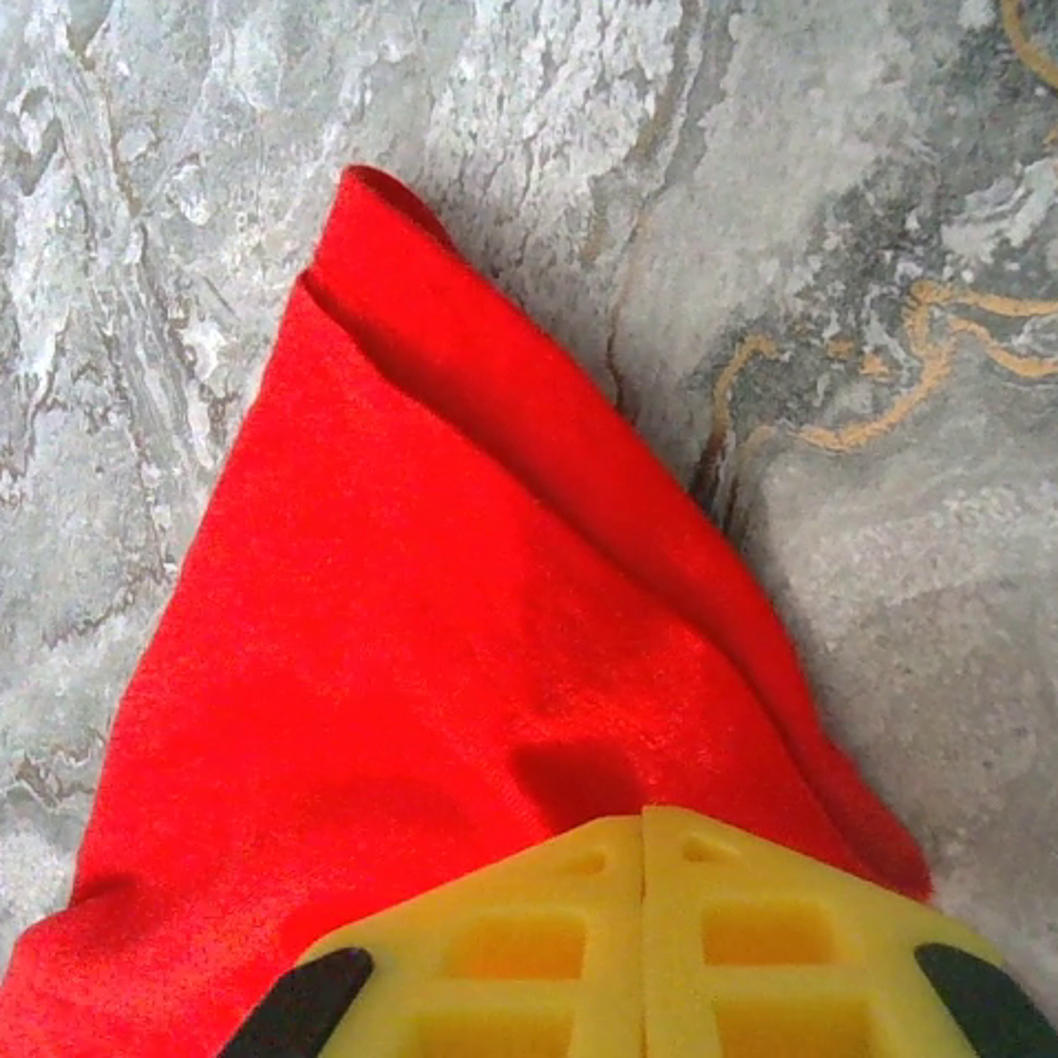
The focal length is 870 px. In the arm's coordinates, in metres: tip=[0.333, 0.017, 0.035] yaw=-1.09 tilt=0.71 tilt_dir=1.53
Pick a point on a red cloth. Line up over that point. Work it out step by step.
Red cloth: at (414, 659)
Going straight down, the gripper lands at: (695, 820)
Error right in the picture ≈ -0.048 m
Error up in the picture ≈ 0.014 m
Picture right, in the arm's axes = (cos(yaw), sin(yaw)) = (cos(-1.09), sin(-1.09)) = (0.462, -0.887)
Picture up, in the arm's axes = (-sin(yaw), cos(yaw)) = (0.887, 0.462)
Move = error right × picture right + error up × picture up = -0.048 × (0.462, -0.887) + 0.014 × (0.887, 0.462) = (-0.010, 0.049) m
Target = tip + move = (0.333, 0.017) + (-0.010, 0.049) = (0.323, 0.066) m
Length of the move = √((-0.010)² + 0.049²) = 0.050 m
Already lined up (within 0.02 m)? 0.050 ≥ 0.02, so no
